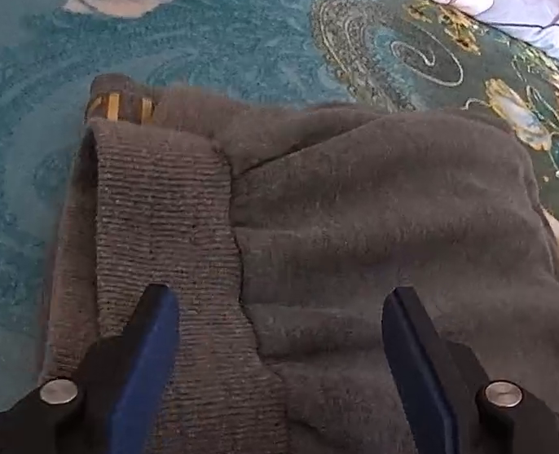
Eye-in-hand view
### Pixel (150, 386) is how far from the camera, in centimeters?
9.2

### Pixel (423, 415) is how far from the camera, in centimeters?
8.6

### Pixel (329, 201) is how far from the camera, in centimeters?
17.0

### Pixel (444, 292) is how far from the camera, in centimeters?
17.5

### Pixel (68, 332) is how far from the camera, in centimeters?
13.3

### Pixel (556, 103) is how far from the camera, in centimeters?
46.9

